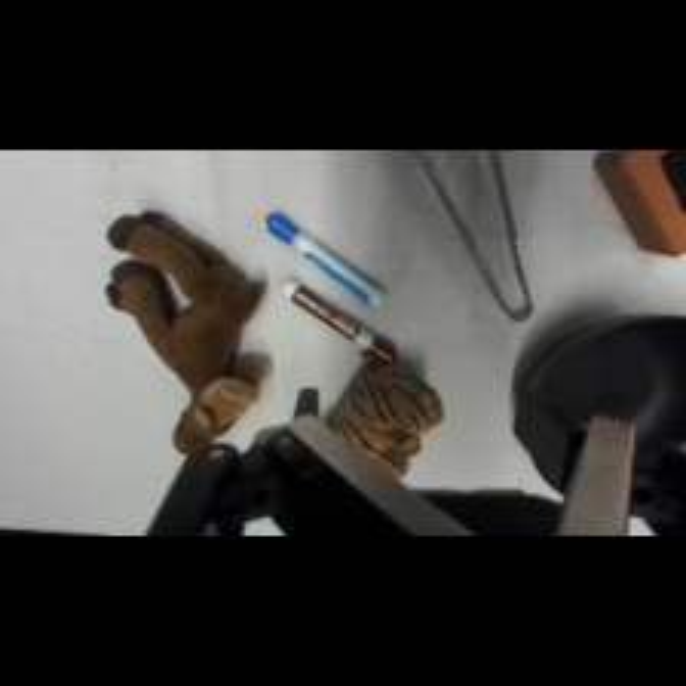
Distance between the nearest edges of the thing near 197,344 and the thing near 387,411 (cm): 7.1
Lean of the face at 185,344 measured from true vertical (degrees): 88
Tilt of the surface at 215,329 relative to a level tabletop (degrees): 27
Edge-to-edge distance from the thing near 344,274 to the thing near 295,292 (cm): 2.1
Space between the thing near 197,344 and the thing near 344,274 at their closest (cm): 4.2
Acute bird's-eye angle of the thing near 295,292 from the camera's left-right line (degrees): 35
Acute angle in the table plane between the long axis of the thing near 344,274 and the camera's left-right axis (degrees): 35
